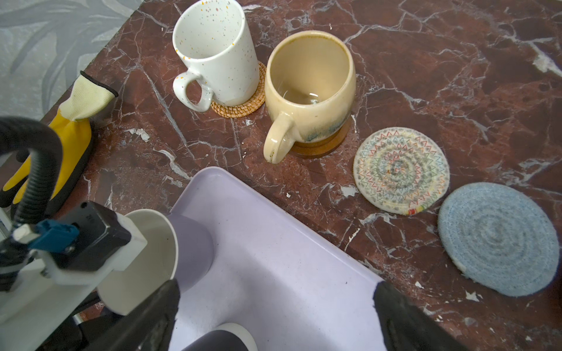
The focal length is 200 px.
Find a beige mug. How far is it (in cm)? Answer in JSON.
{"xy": [311, 68], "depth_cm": 24.2}
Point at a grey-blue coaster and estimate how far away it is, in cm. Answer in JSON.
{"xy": [496, 229], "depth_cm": 21.2}
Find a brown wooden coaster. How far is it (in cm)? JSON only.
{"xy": [307, 150], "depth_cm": 26.6}
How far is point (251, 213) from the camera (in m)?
0.264
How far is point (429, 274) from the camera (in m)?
0.217
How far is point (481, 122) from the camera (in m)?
0.248
